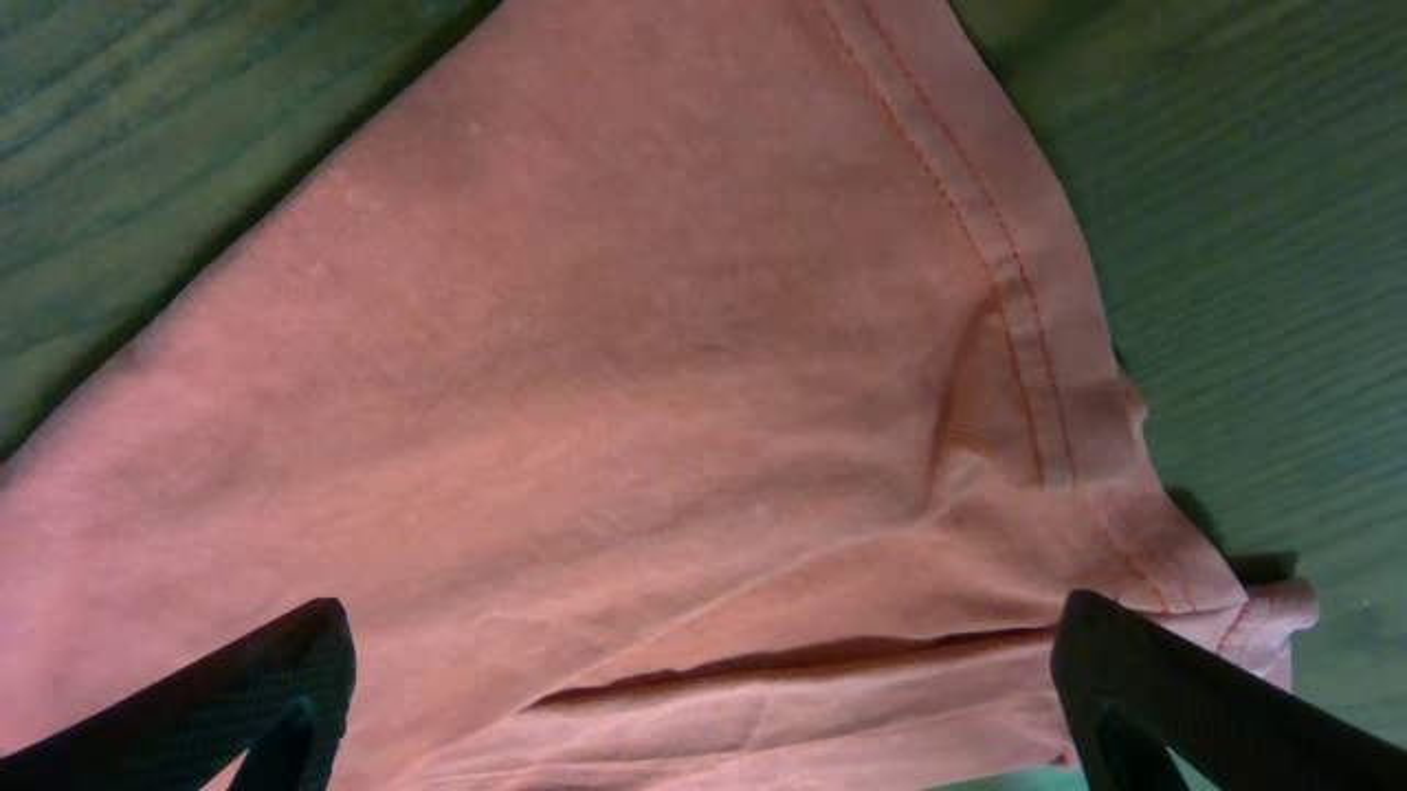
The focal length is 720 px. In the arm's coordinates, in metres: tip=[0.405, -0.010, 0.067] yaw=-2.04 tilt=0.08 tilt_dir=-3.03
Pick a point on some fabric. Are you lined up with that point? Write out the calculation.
Fabric: at (632, 392)
Where the gripper would land: (684, 382)
Gap right in the picture ≈ -0.012 m
Gap up in the picture ≈ -0.003 m
Picture right, in the arm's axes = (cos(yaw), sin(yaw)) = (cos(-2.04), sin(-2.04)) = (-0.452, -0.892)
Picture up, in the arm's axes = (-sin(yaw), cos(yaw)) = (0.892, -0.452)
Move = gap right · picture right + gap up · picture up = -0.012 · (-0.452, -0.892) + (-0.003) · (0.892, -0.452) = (0.003, 0.012) m
New position = tip + move = (0.405, -0.010) + (0.003, 0.012) = (0.408, 0.002) m
Distance to move = √(0.003² + 0.012²) = 0.012 m
Lined up (within 0.02 m)? 0.012 < 0.02, so yes
